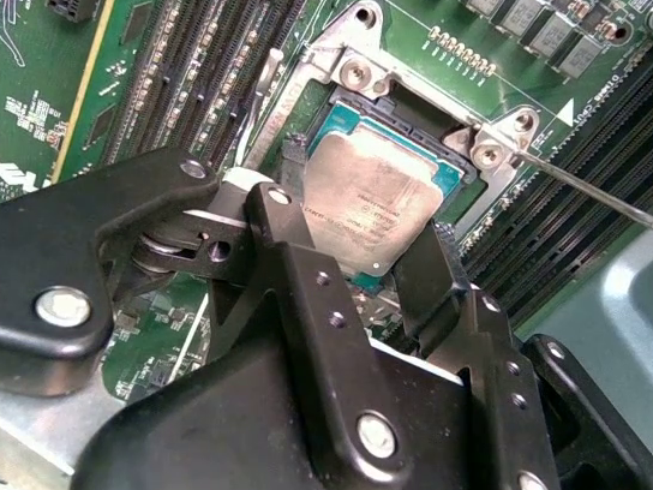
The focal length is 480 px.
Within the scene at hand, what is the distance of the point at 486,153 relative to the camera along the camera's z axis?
0.14 metres

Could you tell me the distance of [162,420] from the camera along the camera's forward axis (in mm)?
55

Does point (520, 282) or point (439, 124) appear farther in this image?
point (520, 282)

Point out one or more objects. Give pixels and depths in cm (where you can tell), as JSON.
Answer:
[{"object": "thin socket lever", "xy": [613, 199]}, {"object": "cpu", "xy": [373, 199], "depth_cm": 14.6}]

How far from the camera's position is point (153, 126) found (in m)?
0.14

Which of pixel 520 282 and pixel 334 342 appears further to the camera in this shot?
pixel 520 282

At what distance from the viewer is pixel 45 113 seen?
0.462 ft

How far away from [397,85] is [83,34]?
8.8 cm

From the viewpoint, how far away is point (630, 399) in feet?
0.47

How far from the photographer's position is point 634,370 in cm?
14.7

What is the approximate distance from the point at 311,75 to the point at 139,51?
0.152 feet

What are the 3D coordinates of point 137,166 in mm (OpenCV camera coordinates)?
(-38, -16, 94)

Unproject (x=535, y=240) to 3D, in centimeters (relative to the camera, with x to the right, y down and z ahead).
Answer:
(7.1, -0.1, 16.2)

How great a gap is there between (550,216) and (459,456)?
10.6 cm

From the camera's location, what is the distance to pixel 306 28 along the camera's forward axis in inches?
4.97

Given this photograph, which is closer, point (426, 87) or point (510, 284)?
point (426, 87)

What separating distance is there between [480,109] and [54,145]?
13.0 cm

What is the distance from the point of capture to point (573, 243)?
0.536 ft
